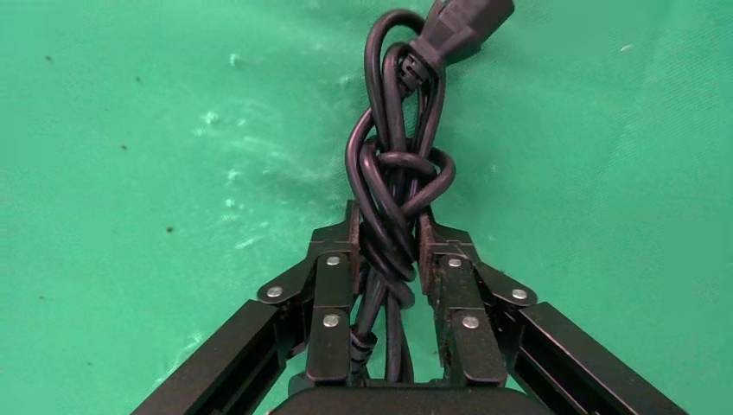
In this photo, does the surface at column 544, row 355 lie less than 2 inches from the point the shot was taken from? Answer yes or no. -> no
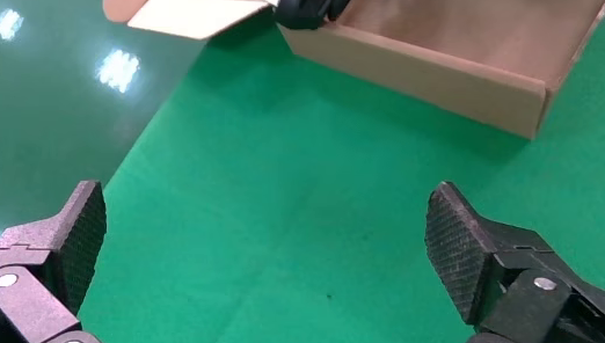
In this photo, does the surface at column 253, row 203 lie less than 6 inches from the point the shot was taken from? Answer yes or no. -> no
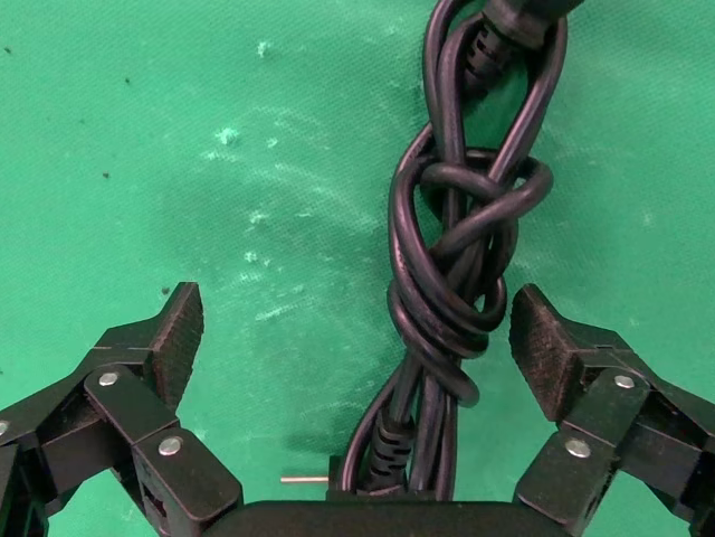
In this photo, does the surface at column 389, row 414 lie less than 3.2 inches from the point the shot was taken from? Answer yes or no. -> no
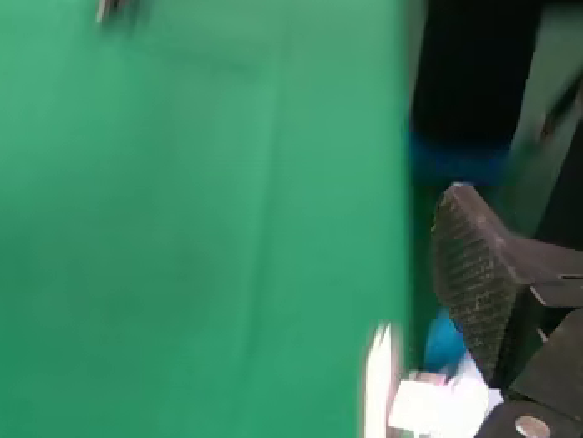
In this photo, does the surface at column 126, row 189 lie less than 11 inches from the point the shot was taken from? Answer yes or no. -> no
